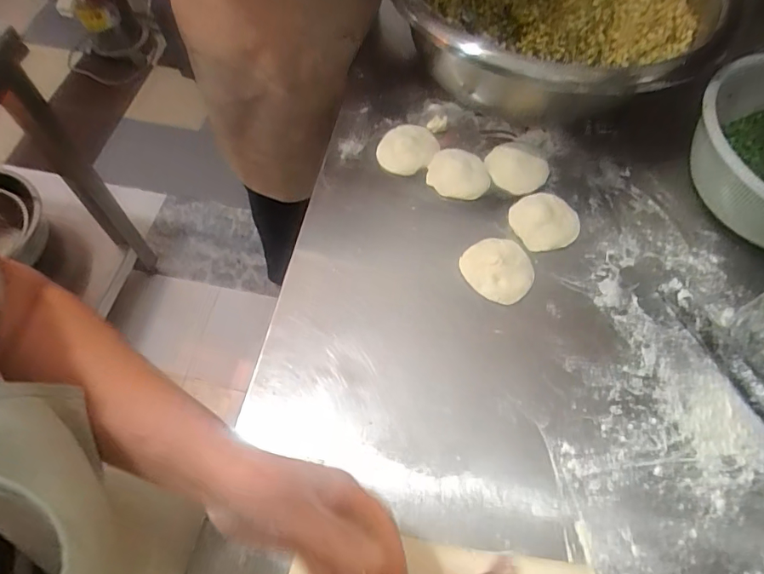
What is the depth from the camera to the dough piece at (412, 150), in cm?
68.9
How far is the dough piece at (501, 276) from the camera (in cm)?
60.2
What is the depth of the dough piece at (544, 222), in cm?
64.0
